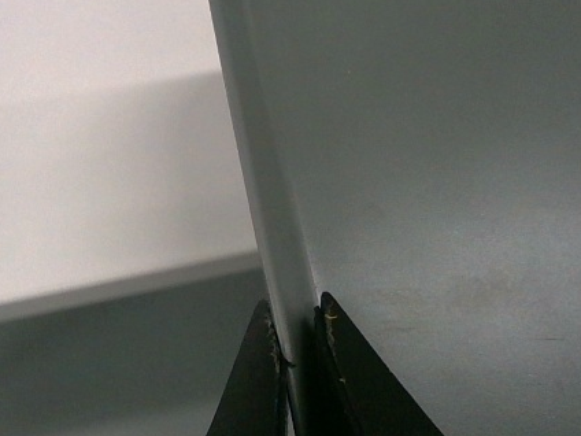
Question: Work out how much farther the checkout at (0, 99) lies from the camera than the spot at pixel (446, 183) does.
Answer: approximately 11.4 centimetres

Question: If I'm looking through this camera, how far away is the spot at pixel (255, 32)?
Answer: approximately 13.2 centimetres

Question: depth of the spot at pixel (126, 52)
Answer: approximately 24.7 centimetres

